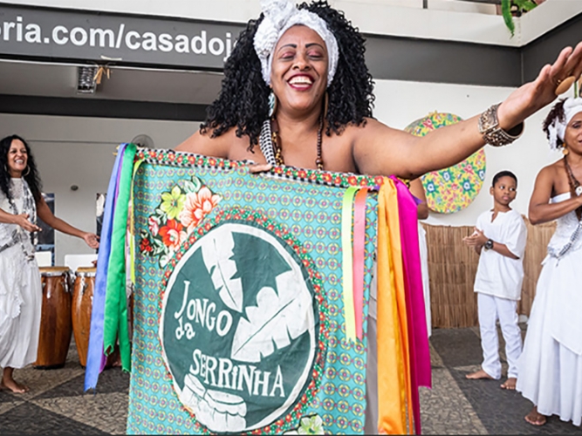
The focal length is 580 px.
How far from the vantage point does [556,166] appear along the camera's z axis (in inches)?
140

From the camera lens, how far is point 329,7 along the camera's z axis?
1868 mm

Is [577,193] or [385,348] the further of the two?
[577,193]

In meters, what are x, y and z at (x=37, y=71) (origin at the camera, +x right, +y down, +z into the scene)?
(-3.28, -1.89, 7.51)

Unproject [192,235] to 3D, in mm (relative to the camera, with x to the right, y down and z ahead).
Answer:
(-278, 50, 1634)

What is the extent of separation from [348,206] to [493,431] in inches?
90.5

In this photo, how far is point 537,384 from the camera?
3.29 meters

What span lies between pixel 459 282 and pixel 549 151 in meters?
1.61

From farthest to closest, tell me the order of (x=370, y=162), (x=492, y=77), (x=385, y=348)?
(x=492, y=77) → (x=370, y=162) → (x=385, y=348)

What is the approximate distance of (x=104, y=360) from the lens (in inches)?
64.8

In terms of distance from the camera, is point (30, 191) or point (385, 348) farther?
point (30, 191)

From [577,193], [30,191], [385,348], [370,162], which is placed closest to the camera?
[385,348]

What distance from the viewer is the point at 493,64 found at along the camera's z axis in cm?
611

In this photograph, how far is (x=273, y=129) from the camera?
5.93 ft

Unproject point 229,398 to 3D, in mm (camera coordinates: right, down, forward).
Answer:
(-163, 474, 1523)

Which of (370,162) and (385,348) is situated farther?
(370,162)

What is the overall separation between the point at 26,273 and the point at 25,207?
50cm

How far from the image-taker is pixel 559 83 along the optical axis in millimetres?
1260

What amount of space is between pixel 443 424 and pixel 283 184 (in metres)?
2.29

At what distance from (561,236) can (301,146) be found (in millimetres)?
2283

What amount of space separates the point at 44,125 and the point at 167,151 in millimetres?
8440

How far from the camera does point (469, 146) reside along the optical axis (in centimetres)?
135

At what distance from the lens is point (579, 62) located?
1.25 m
